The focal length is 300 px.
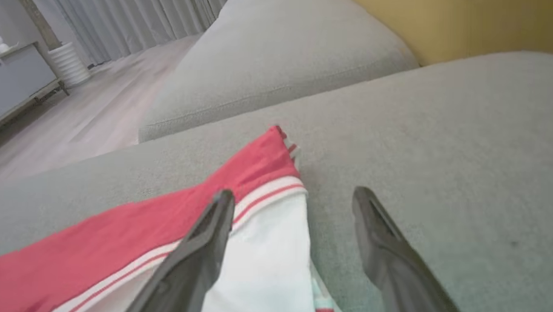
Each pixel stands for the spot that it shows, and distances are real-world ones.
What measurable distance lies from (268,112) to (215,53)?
431mm

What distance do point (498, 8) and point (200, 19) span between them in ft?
11.466

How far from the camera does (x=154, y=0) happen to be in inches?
131.78

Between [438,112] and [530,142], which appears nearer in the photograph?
[530,142]

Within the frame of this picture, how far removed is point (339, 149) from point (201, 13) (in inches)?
143.05

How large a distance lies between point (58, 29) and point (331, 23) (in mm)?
3525

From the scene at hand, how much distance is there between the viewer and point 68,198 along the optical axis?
12.28 inches

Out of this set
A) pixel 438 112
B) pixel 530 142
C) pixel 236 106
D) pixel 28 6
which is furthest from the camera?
pixel 28 6

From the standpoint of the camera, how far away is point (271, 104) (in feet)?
1.755

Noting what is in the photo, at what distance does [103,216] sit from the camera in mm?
224

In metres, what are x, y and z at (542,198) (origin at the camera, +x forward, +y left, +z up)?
(0.159, -0.152, -0.024)

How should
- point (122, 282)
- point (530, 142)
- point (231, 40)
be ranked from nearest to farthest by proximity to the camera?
point (122, 282) < point (530, 142) < point (231, 40)

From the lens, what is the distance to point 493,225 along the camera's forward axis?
154 millimetres

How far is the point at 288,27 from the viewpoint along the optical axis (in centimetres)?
71.3

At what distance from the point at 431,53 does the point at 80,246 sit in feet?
1.897

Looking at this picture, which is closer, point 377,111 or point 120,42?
point 377,111

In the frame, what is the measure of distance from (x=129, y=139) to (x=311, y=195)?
4.784 feet

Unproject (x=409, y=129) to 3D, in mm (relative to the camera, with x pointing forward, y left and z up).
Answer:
(243, -110, 22)

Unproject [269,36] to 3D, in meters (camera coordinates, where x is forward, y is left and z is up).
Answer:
(0.701, 0.014, 0.273)

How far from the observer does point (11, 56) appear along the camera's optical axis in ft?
7.502

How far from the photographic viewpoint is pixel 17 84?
7.494 ft

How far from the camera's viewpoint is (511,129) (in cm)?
21.2

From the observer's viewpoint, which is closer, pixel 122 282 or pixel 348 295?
pixel 348 295
